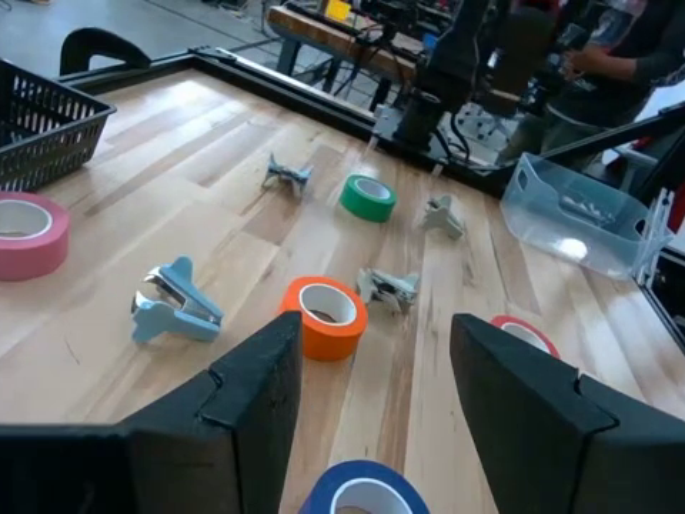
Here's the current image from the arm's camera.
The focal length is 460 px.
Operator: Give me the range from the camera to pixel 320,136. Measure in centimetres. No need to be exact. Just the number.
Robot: 70
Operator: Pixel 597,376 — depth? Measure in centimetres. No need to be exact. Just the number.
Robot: 42
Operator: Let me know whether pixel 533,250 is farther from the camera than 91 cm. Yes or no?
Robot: No
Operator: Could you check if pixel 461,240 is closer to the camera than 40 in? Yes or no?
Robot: Yes
